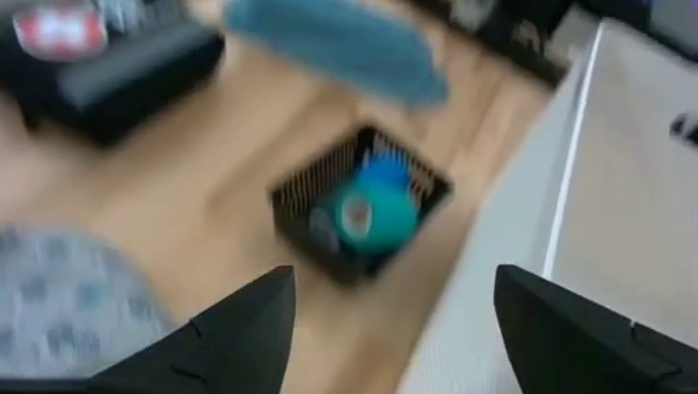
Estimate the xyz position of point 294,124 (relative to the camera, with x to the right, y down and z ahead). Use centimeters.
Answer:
(-6.0, -7.8, 50.1)

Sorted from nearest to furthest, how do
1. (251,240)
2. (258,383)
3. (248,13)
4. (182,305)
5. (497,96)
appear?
(258,383)
(182,305)
(251,240)
(248,13)
(497,96)

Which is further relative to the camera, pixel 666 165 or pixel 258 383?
pixel 666 165

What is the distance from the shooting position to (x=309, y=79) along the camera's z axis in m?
0.558

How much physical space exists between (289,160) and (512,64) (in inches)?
19.05

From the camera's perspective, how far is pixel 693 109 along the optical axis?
37.7 cm

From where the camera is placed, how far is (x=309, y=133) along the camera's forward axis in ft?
1.644

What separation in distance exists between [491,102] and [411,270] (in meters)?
0.349

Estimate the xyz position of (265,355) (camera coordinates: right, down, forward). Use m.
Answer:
(-0.015, 0.028, 0.081)

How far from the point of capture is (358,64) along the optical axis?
1.860 feet

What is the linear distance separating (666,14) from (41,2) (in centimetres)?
118.9

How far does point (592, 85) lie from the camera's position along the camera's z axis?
396mm

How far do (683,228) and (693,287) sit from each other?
0.075 metres

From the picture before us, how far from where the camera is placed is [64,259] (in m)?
0.269

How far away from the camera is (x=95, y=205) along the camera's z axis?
0.368 metres

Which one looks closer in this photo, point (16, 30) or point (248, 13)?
point (16, 30)

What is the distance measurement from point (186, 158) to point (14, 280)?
0.193 metres

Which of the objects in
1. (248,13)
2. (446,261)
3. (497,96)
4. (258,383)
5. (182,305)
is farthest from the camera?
(497,96)

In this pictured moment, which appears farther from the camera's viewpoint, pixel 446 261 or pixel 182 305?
pixel 446 261

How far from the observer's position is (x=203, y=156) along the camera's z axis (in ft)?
1.425

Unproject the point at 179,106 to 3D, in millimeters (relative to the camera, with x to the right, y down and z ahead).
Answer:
(-170, -91, 462)

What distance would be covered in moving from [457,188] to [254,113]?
24.3 centimetres

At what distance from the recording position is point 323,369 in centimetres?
34.9
